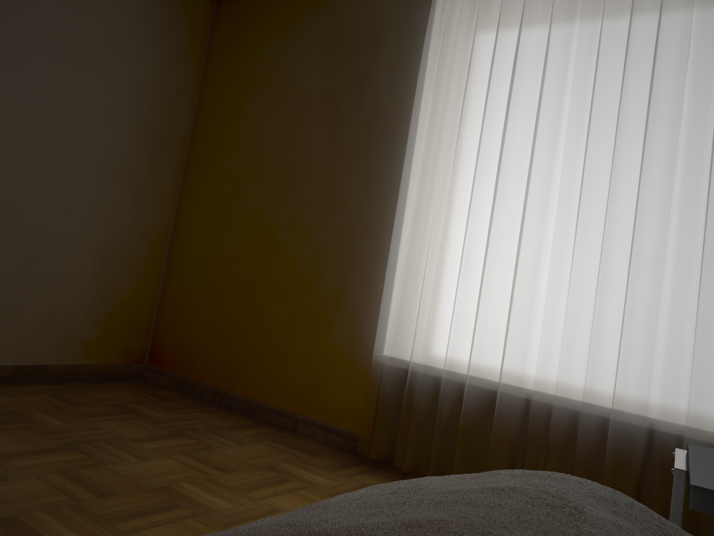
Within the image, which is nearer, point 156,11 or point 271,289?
point 271,289

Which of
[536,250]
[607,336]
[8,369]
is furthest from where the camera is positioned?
[8,369]

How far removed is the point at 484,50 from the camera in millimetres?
2796

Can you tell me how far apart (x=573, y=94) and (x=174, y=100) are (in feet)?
8.06

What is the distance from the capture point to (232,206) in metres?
3.72

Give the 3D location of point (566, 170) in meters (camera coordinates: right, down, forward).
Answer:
(0.83, -0.38, 2.50)

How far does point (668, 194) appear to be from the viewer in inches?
89.5

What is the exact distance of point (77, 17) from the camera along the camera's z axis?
334 cm

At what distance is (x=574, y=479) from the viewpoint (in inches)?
44.1

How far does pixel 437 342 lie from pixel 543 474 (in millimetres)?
1635

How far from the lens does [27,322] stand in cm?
336

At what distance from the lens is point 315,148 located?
3.40m

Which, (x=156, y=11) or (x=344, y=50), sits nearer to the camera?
(x=344, y=50)

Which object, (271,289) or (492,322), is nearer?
(492,322)

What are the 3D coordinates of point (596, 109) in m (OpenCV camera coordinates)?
(0.94, -0.62, 2.45)

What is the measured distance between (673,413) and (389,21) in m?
2.21

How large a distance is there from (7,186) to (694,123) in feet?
10.2

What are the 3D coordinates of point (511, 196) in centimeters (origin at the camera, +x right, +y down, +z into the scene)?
(64, -30, 264)

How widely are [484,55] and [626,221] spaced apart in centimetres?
98

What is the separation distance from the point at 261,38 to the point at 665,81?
235cm

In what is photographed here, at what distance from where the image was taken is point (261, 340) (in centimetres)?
346

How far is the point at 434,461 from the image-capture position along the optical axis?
106 inches

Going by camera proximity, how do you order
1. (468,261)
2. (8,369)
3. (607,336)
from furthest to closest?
(8,369) > (468,261) > (607,336)
